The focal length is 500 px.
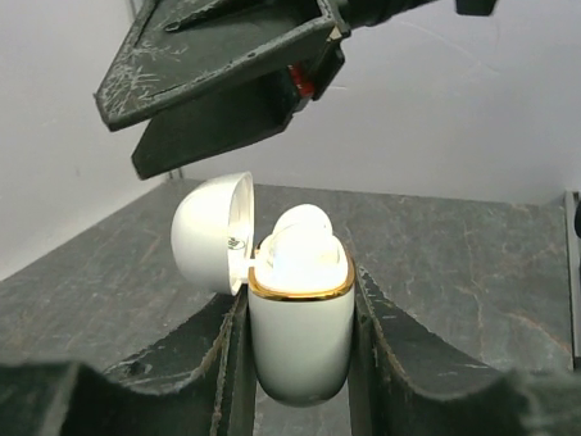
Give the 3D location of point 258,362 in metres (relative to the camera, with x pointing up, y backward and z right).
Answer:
(-0.031, -0.108, -0.007)

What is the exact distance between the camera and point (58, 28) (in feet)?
2.564

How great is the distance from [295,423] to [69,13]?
0.714m

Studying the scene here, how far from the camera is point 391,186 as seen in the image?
0.851 metres

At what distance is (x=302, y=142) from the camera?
891mm

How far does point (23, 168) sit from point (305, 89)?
66.2cm

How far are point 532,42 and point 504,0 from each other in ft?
0.230

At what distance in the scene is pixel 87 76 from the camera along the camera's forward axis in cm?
84.0

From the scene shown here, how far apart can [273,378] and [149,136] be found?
17.7 centimetres

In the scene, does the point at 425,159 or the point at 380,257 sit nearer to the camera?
the point at 380,257

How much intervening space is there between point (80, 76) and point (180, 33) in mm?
750

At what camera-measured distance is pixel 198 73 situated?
16.4cm

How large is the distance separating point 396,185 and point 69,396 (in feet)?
2.743

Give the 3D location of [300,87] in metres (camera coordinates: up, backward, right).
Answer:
(0.060, -0.230, 0.005)

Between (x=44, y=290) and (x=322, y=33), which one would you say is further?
(x=44, y=290)

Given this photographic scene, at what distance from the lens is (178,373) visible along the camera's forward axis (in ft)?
0.242

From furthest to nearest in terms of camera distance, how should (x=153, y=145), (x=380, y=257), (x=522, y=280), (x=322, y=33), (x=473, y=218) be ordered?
(x=473, y=218) → (x=380, y=257) → (x=522, y=280) → (x=153, y=145) → (x=322, y=33)

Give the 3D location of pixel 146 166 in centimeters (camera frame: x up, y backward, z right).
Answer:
(2.6, -25.0, -7.1)

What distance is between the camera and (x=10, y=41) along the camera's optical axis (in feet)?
2.352

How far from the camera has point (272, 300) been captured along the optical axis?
0.325 ft

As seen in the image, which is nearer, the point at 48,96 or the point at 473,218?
the point at 473,218

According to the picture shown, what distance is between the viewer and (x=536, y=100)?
0.703 meters

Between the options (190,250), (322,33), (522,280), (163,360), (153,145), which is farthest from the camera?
(522,280)
